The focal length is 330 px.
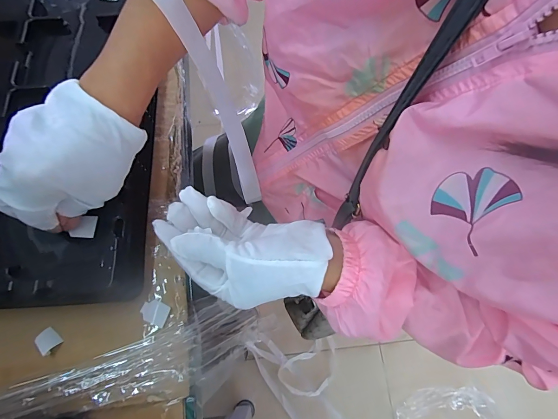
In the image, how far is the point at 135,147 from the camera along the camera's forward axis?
0.24 m

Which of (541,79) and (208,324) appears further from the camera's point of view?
(208,324)

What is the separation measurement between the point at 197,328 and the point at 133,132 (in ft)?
0.55

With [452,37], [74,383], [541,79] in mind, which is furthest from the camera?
[74,383]

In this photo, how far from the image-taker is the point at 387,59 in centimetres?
20.6

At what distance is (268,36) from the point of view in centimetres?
24.6

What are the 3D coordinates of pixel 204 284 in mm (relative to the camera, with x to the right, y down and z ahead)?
(-58, 58, 254)

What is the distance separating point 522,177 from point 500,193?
0.48 inches

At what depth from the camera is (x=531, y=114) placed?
0.14m

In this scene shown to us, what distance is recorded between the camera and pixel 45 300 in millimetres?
250

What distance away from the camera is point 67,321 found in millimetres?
276

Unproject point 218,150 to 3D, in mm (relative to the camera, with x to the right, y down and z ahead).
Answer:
(-111, -108, 601)

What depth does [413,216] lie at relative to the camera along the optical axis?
203 mm

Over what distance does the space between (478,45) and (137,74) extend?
0.677 ft

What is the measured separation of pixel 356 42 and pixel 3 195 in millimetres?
247

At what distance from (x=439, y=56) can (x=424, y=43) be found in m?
0.03

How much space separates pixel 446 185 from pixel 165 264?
9.12 inches

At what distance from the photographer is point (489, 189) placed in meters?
0.17

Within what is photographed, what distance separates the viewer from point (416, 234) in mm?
202

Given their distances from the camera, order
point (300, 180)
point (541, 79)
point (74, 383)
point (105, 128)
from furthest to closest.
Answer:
point (300, 180), point (74, 383), point (105, 128), point (541, 79)

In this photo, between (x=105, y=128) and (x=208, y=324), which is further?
(x=208, y=324)

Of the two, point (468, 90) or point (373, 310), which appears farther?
point (373, 310)

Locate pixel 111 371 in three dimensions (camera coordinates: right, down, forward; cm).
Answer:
(-13.0, 12.6, 25.4)
